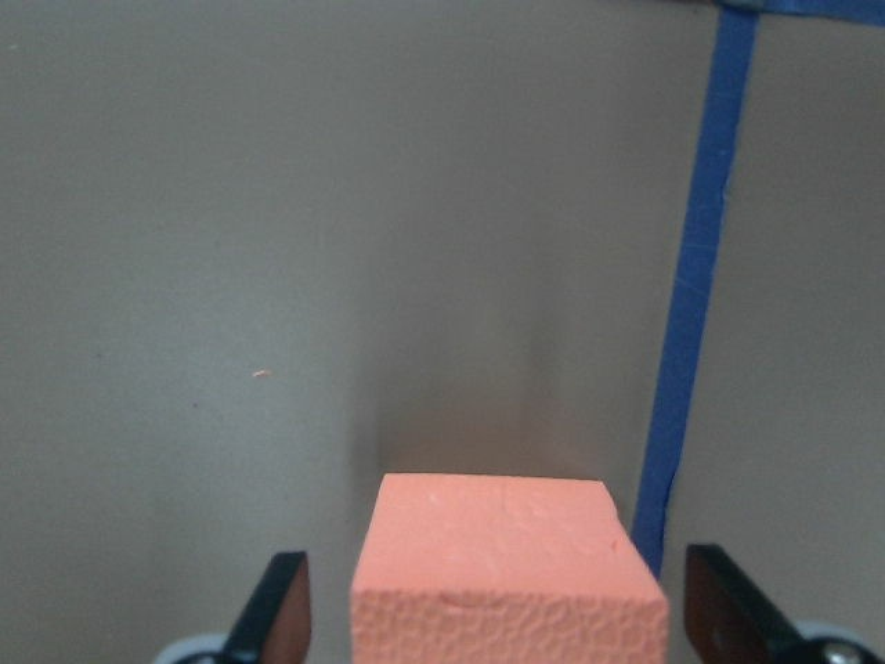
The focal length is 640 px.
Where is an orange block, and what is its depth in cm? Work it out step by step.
Location: (484, 570)
Edges: (357, 569), (646, 569)
Size in pixels = 646 - 357 = 289 px
True size ≈ 5.7 cm
Distance = focal length · true size / size in pixels = 640 · 5.7 / 289 = 12.6 cm
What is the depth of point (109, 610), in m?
0.188
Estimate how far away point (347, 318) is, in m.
0.176
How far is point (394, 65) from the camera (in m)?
0.168
